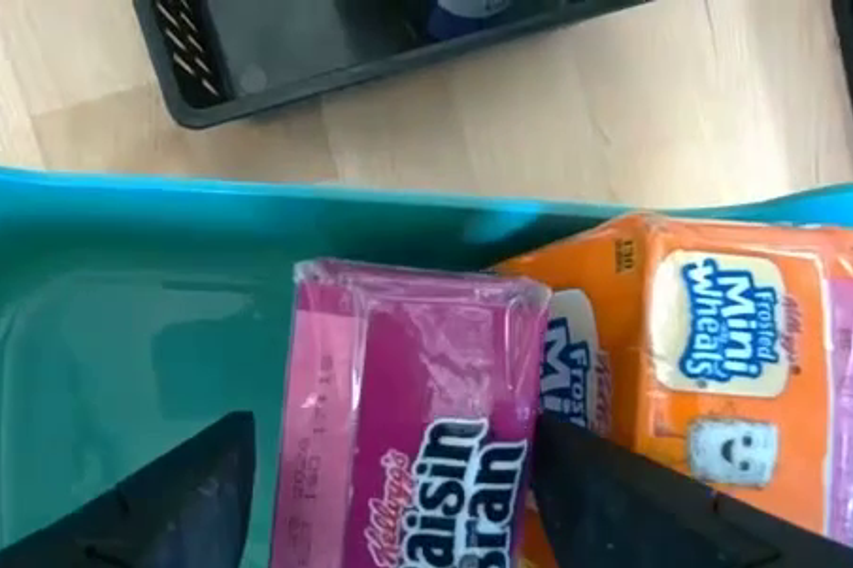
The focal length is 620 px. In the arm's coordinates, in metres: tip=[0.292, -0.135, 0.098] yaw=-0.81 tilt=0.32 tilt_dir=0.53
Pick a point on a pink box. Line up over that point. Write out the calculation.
Pink box: at (399, 480)
Where the gripper would land: (399, 441)
Error right in the image ≈ -0.003 m
Error up in the image ≈ -0.003 m
Image right, in the arm's axes = (cos(yaw), sin(yaw)) = (cos(-0.81), sin(-0.81)) = (0.689, -0.724)
Image up, in the arm's axes = (-sin(yaw), cos(yaw)) = (0.724, 0.689)
Move = error right × image right + error up × image up = -0.003 × (0.689, -0.724) + (-0.003) × (0.724, 0.689) = (-0.004, 0.000) m
Goal = tip + move = (0.292, -0.135) + (-0.004, 0.000) = (0.288, -0.135) m
Distance to move = √((-0.004)² + 0.000²) = 0.004 m
Lined up before the move (within 0.02 m)? 0.004 < 0.02, so yes
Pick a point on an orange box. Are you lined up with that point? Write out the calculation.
Orange box: at (731, 368)
Where the gripper would land: (399, 441)
Error right in the image ≈ 0.048 m
Error up in the image ≈ 0.015 m
Image right, in the arm's axes = (cos(yaw), sin(yaw)) = (cos(-0.81), sin(-0.81)) = (0.689, -0.724)
Image up, in the arm's axes = (-sin(yaw), cos(yaw)) = (0.724, 0.689)
Move = error right × image right + error up × image up = 0.048 × (0.689, -0.724) + 0.015 × (0.724, 0.689) = (0.044, -0.024) m
Goal = tip + move = (0.292, -0.135) + (0.044, -0.024) = (0.336, -0.159) m
Distance to move = √(0.044² + (-0.024)²) = 0.050 m
Lined up (within 0.02 m)? 0.050 ≥ 0.02, so no
